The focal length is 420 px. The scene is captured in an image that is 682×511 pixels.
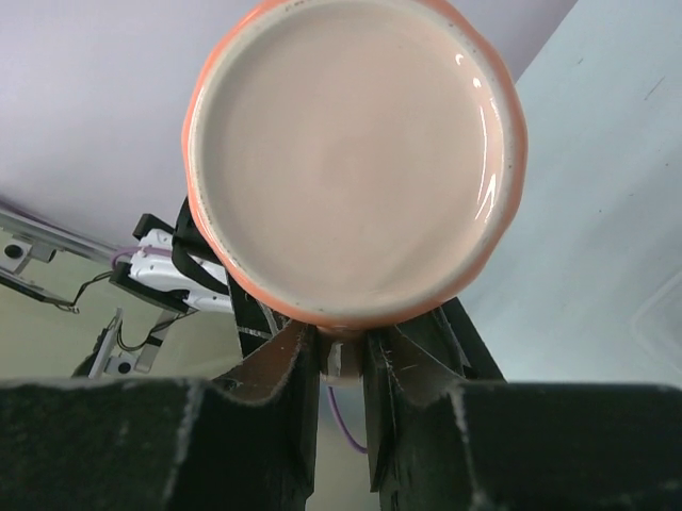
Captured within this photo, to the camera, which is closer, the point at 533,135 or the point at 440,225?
the point at 440,225

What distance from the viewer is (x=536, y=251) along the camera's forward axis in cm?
47.4

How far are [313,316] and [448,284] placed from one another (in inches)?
1.29

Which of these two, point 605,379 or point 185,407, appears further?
point 605,379

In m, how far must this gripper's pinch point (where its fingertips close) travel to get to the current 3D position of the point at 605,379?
0.310

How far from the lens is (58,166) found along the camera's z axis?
67.4cm

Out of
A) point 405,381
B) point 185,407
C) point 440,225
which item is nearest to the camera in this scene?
point 185,407

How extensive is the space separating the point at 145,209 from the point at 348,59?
2.387 feet

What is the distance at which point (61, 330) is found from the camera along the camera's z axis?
122.7 cm

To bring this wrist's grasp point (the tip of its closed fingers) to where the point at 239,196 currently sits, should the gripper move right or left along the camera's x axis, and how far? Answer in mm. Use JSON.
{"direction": "left", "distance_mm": 23}

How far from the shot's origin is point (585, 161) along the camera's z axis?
1.525 feet

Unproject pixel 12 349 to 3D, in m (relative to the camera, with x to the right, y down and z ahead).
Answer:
(-1.022, 0.280, 1.262)

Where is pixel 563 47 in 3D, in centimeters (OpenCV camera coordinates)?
(30.6, -29.8, 58.1)

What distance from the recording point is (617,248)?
1.275 ft

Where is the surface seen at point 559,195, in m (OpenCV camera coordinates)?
(0.247, -0.073, 0.478)

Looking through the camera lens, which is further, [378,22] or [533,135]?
[533,135]

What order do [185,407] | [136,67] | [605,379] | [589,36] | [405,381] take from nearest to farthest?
[185,407]
[405,381]
[605,379]
[589,36]
[136,67]

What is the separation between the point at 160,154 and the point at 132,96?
0.312 feet

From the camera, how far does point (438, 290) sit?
0.324 feet

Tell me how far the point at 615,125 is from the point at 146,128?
649 millimetres

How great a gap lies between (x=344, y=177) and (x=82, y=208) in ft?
2.535

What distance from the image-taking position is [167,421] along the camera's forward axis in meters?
0.032

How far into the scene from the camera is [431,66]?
92 millimetres

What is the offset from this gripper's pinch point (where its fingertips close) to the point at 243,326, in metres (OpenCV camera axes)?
(-0.050, 0.017, 0.058)

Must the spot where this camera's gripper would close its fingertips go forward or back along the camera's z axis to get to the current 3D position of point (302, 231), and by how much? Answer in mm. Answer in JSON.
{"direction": "back", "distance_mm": 52}

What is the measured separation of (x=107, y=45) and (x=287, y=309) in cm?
67.3

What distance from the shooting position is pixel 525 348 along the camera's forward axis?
433 millimetres
